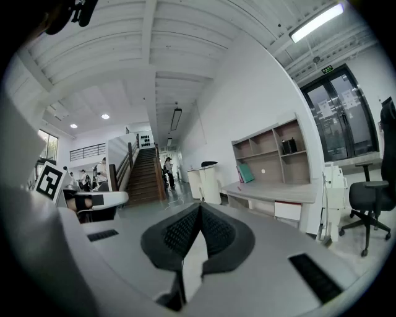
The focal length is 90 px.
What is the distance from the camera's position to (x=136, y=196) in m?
2.503

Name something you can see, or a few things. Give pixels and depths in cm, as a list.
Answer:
- desk (272, 192): 64.4 cm
- staircase (143, 174): 351.2 cm

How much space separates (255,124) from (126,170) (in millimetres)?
4469

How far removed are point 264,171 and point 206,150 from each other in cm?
150.7

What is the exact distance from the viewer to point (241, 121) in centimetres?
124.7

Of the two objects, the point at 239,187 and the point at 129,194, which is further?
the point at 129,194

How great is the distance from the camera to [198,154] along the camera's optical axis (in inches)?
112.80

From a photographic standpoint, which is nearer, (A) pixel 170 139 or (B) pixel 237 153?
(B) pixel 237 153

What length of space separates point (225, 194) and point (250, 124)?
1467 mm

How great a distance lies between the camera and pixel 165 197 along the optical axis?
8.307 ft

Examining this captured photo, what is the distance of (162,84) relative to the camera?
5.348ft

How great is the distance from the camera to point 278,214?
1.690 feet

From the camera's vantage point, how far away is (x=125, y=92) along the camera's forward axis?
2.332m

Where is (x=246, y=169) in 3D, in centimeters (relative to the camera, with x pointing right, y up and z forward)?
(63.3, -17.1, 121.1)

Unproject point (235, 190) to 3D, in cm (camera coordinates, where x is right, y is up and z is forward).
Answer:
(38.5, -37.1, 99.2)

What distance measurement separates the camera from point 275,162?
0.881 m

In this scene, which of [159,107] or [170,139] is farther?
[170,139]

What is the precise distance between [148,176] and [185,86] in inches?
132.74
